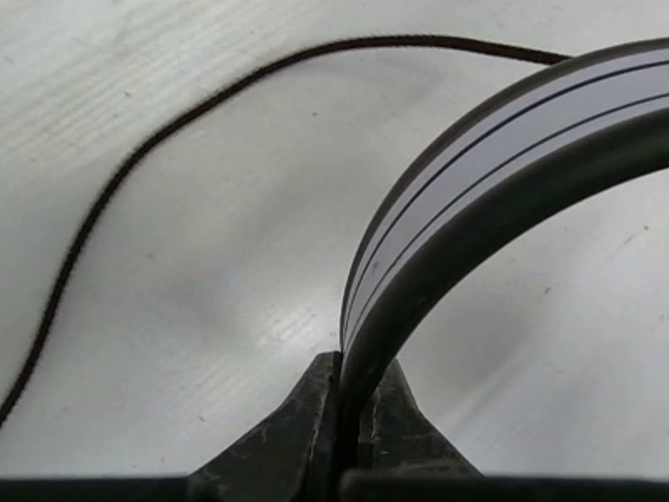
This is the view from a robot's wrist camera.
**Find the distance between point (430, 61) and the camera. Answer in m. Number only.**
0.283

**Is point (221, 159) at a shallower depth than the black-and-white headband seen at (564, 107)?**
nope

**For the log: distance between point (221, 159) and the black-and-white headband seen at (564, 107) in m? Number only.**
0.174

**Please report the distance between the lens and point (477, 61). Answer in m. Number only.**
0.291

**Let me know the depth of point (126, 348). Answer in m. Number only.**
0.251

